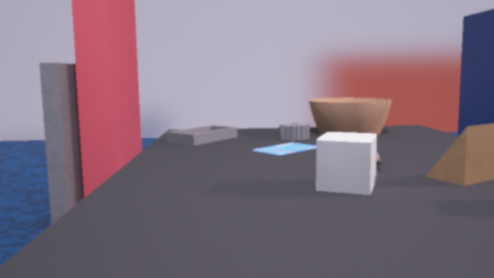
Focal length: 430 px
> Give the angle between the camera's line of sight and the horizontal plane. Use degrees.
8
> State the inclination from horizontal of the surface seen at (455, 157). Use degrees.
90
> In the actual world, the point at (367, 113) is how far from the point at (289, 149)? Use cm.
18
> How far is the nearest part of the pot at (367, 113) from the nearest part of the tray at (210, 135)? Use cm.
14
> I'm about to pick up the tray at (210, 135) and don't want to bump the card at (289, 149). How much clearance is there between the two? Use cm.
10
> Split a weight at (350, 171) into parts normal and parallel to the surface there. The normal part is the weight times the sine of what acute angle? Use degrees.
0
